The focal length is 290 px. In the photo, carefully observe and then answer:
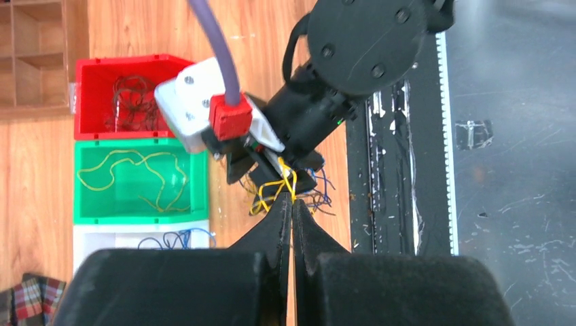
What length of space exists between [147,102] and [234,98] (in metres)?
0.408

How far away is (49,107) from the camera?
0.459m

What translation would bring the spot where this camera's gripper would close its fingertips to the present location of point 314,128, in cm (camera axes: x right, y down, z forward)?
(1.7, -4.8, 7.8)

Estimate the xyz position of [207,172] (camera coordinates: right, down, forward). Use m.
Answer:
(-0.135, 0.010, 0.463)

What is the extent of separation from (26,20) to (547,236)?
3.008ft

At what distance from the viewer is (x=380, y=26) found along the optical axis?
140 millimetres

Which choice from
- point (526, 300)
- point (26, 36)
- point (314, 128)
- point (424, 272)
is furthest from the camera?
point (26, 36)

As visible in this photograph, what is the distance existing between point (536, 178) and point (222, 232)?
1.669ft

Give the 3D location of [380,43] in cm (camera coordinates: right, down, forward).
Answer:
(4.2, -6.0, 14.3)

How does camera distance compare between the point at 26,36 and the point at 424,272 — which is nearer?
the point at 424,272

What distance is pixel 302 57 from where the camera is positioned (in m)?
0.439

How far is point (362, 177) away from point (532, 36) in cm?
35.6

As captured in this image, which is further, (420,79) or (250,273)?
(420,79)

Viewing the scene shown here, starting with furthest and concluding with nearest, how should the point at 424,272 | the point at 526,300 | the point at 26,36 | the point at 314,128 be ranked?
the point at 26,36, the point at 526,300, the point at 314,128, the point at 424,272

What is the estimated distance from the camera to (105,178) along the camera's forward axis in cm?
45.9

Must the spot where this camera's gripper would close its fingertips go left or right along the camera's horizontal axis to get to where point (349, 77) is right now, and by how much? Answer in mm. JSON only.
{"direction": "right", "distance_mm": 29}

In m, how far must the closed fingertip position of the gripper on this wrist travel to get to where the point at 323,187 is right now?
0.331

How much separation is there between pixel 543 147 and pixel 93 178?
27.49 inches

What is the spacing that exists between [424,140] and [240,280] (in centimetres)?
48.7

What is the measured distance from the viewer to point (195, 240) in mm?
438

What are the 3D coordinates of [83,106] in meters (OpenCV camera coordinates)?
(-0.307, -0.087, 0.425)

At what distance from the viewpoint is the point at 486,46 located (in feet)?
1.543

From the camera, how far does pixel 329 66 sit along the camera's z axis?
15.0cm

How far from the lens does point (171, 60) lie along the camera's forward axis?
1.386 feet

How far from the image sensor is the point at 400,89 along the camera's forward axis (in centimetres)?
47.5

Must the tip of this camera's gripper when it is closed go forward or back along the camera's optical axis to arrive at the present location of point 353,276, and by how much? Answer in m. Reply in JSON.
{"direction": "back", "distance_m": 0.116}

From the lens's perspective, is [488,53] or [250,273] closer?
[250,273]
